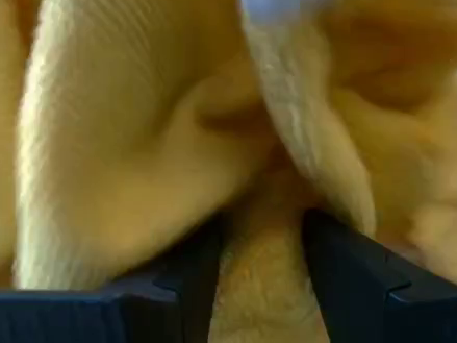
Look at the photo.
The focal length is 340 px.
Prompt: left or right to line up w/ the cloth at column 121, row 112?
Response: Easy: left.

